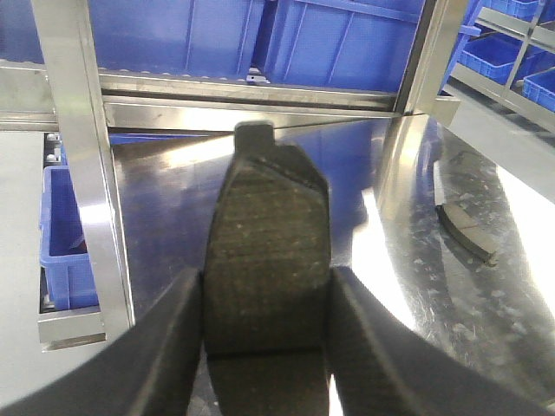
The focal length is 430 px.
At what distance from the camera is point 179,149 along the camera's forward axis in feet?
2.230

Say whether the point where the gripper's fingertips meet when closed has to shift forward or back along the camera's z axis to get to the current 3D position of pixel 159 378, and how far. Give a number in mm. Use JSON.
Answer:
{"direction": "back", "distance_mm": 51}

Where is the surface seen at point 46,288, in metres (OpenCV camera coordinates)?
(-0.488, 0.218, 0.953)

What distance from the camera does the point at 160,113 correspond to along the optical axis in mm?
683

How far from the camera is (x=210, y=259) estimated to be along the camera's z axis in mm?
107

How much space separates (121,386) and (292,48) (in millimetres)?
793

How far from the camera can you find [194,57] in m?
0.783

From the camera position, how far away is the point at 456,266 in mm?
517

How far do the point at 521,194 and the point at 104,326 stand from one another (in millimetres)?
811

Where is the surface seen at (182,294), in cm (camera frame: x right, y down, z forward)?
(-1.9, 2.4, 9.8)

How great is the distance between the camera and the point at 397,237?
0.549 metres

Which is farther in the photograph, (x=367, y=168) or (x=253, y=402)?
(x=367, y=168)

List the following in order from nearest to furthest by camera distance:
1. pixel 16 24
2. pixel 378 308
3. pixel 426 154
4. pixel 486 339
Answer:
pixel 378 308 → pixel 486 339 → pixel 16 24 → pixel 426 154

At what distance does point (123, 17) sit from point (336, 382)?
72.3 cm

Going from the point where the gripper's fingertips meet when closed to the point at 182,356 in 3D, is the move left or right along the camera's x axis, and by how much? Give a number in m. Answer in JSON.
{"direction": "left", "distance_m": 0.018}

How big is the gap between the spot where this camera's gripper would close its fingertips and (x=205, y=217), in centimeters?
43.1

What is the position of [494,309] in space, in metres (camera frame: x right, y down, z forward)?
(0.246, 0.131, 0.467)

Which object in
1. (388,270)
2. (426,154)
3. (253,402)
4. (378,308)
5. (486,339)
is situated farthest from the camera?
(426,154)

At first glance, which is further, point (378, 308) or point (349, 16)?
point (349, 16)

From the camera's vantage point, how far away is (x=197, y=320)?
104mm

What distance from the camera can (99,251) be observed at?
0.767m

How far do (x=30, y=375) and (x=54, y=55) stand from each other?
858 mm

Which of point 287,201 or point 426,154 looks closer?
point 287,201

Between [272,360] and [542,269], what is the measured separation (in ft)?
1.762

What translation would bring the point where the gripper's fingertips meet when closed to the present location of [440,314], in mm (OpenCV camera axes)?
(182, 102, 334)

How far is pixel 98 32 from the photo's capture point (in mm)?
700

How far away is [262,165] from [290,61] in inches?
29.59
